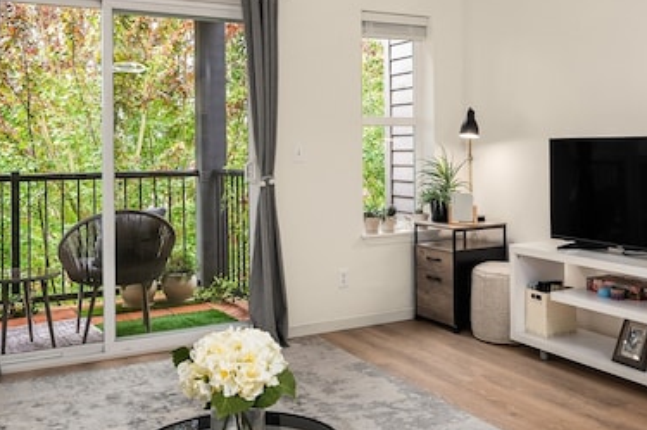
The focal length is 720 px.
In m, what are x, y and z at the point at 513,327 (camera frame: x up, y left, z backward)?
(-0.69, -1.17, -4.40)

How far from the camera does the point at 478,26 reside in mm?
5271

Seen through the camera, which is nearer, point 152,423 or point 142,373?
point 152,423

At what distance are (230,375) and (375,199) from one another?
3.58 m

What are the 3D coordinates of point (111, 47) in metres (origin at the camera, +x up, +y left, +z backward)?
(1.01, 1.27, -4.33)

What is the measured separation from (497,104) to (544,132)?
50 centimetres

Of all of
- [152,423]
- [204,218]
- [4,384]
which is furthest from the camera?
[204,218]

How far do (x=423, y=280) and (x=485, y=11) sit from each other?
2025mm

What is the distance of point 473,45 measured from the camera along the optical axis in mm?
5331

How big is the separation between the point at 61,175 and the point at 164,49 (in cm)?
100

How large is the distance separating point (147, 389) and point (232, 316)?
107 centimetres

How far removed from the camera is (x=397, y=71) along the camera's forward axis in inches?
209

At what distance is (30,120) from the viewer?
13.9 ft

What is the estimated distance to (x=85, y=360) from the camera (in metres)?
4.33

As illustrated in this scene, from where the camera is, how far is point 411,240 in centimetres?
530

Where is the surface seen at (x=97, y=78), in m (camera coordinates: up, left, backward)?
(0.82, 1.36, -4.36)

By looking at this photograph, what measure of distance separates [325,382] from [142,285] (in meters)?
1.41

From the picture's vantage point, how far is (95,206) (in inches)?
173

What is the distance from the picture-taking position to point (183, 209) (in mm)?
4621

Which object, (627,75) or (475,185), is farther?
(475,185)

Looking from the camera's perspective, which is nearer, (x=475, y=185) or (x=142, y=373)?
(x=142, y=373)

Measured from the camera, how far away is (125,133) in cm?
442

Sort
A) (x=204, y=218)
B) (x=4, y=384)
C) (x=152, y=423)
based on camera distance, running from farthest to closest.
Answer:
(x=204, y=218) → (x=4, y=384) → (x=152, y=423)
